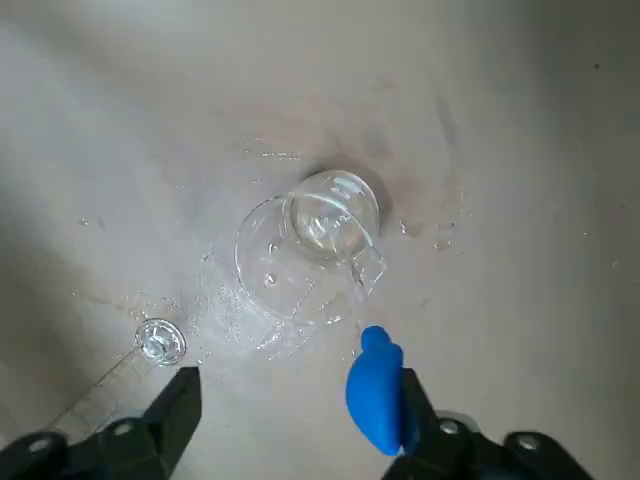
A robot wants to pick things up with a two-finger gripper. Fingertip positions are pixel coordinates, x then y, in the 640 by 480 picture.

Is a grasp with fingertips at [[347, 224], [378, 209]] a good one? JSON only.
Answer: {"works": true}

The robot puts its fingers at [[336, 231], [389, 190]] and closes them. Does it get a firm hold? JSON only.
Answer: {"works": true}

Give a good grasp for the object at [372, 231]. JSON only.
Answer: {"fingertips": [[330, 213], [346, 165]]}

